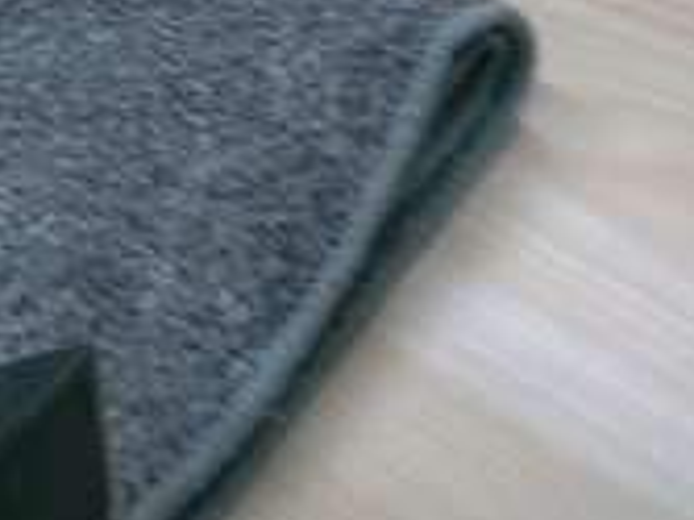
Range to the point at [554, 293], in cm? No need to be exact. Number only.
17
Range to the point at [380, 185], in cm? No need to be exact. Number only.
16
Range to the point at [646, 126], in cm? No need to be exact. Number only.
19
